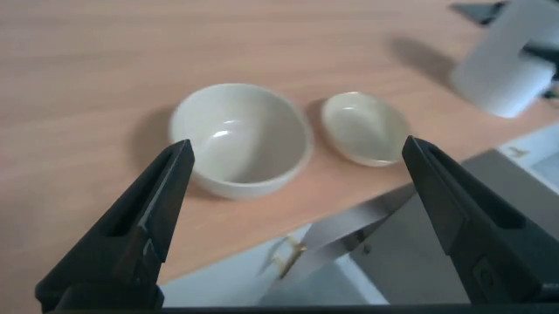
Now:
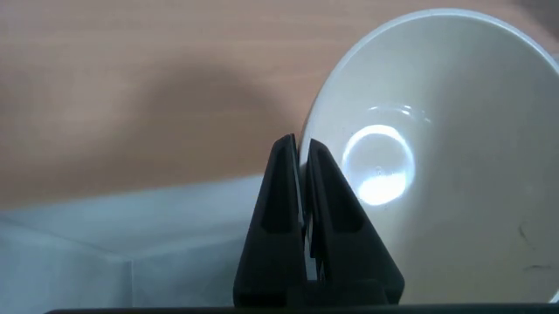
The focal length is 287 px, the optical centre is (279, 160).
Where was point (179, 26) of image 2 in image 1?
[133, 143]
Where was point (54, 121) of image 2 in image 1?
[25, 259]
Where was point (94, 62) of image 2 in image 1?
[59, 193]
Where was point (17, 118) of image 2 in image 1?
out of view
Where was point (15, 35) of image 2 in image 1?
out of view
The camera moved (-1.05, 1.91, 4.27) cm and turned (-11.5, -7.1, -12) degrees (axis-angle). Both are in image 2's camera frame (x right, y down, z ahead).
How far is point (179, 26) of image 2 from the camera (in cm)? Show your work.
In image 1: (133, 143)
Lens distortion: small
Corrected for the turn = (133, 143) rotated by (11.5, 7.1, 12) degrees = (183, 60)
Shift in y = 60 - 26 = 34 px
Pixels from centre = 60 - 160 = -100 px
Depth = (focal length · move down - pixels from centre · move ahead) / shift = (287 · 1.91 - (-100) · 4.27) / 34 = (548.17 - (-427)) / 34 = 975.17 / 34 = 28.7 cm
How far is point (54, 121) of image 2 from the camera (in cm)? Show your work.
In image 1: (25, 259)
Lens distortion: small
Corrected for the turn = (25, 259) rotated by (11.5, 7.1, 12) degrees = (81, 148)
Shift in x = 81 - 54 = 27 px
Pixels from centre = 81 - 279 = -198 px
Depth = (focal length · move right - pixels from centre · move ahead) / shift = (287 · (-1.05) - (-198) · 4.27) / 27 = (-301.35 - (-845.46)) / 27 = 544.11 / 27 = 20.2 cm
